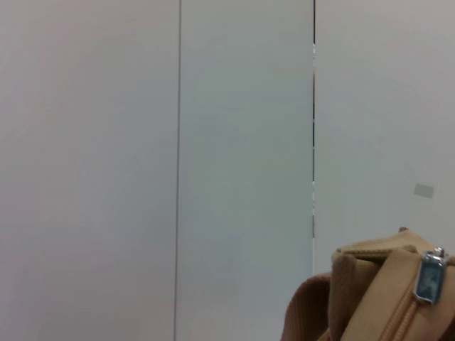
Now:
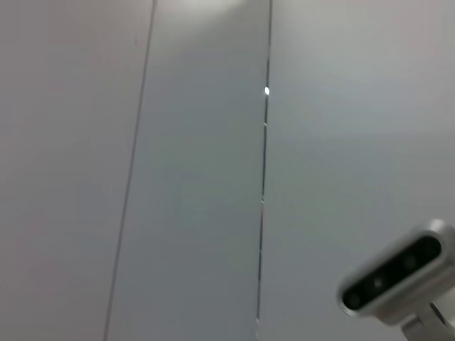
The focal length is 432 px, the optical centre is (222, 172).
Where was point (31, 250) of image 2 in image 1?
[107, 99]
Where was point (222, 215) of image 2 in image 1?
[275, 69]
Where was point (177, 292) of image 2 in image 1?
[238, 140]
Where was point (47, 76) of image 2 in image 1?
out of view
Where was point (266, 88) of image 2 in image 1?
out of view
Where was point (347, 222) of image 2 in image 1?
[404, 63]
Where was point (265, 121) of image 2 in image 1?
out of view
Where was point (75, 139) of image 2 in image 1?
out of view
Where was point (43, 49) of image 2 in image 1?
out of view
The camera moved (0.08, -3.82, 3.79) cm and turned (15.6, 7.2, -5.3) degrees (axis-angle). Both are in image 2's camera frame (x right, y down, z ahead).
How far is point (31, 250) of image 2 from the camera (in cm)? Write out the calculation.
Match in image 1: (107, 99)
Lens distortion: small
Without the rotation = (107, 99) rotated by (-15.6, -7.2, 5.3) degrees = (50, 204)
Parallax in y = 204 - 250 = -46 px
Pixels from centre = 204 - 172 = 32 px
Depth = (focal length * move down - pixels from centre * move ahead) / parallax = (432 * (-3.82) - 32 * 3.79) / (-46) = (-1650.24 - 121.28) / (-46) = -1771.52 / (-46) = 38.5 cm
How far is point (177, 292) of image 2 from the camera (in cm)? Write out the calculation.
Match in image 1: (238, 140)
Lens distortion: small
Without the rotation = (238, 140) rotated by (-15.6, -7.2, 5.3) degrees = (181, 258)
Parallax in y = 258 - 292 = -34 px
Pixels from centre = 258 - 172 = 86 px
Depth = (focal length * move down - pixels from centre * move ahead) / parallax = (432 * (-3.82) - 86 * 3.79) / (-34) = (-1650.24 - 325.94) / (-34) = -1976.18 / (-34) = 58.1 cm
